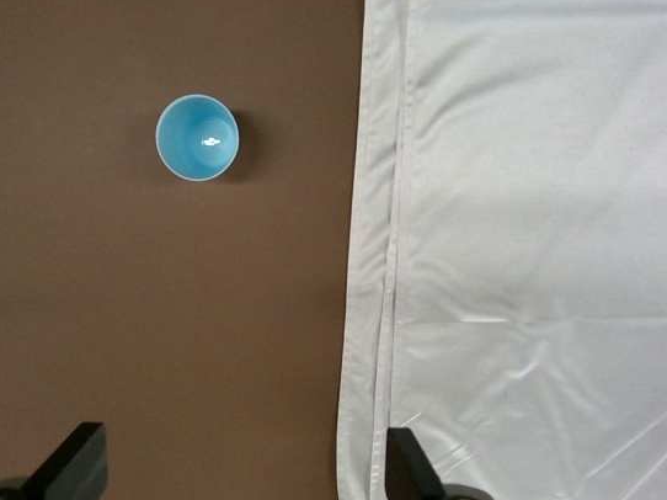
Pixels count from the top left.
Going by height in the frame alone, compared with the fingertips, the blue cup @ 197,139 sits higher.
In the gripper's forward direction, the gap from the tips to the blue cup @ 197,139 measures 36.4 centimeters.
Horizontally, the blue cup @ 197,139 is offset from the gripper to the left.
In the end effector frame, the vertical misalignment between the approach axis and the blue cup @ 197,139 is 17.0 centimeters up.
